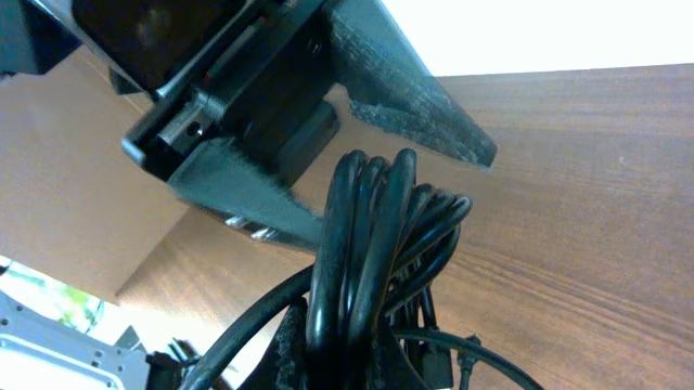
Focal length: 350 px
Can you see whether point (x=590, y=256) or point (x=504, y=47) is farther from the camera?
point (x=504, y=47)

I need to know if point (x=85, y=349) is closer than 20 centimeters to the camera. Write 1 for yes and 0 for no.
0

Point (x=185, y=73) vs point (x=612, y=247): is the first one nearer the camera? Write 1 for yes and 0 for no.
1

